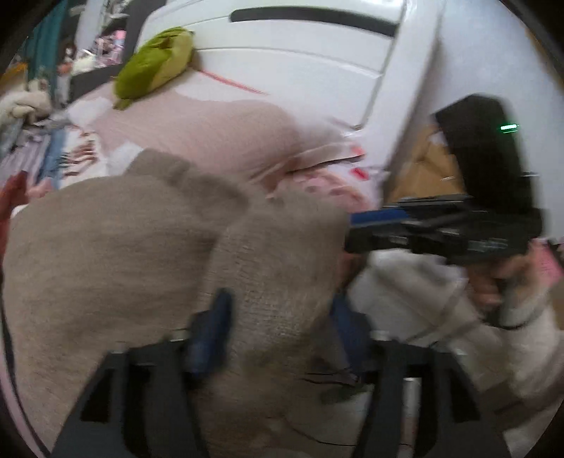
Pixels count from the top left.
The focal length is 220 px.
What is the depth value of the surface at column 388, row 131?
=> About 39.8cm
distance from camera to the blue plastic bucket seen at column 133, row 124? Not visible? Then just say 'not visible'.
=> not visible
